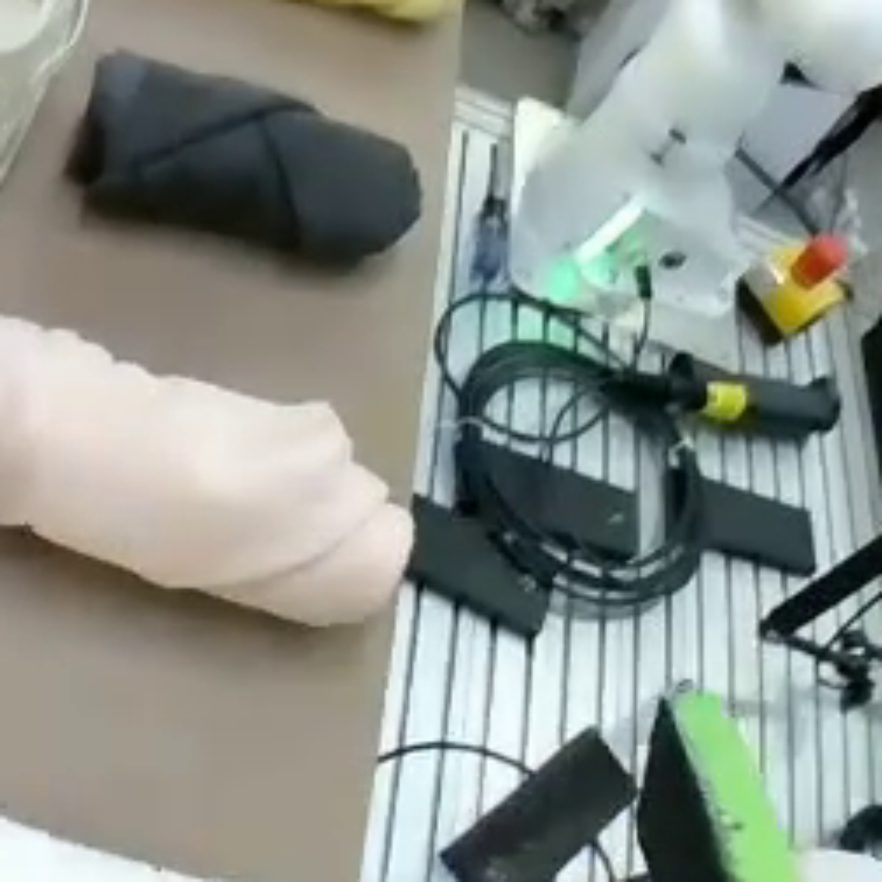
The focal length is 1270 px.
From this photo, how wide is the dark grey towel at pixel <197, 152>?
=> 91 millimetres
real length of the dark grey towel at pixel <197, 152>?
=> 207 millimetres
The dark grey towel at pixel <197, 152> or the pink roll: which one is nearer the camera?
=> the pink roll
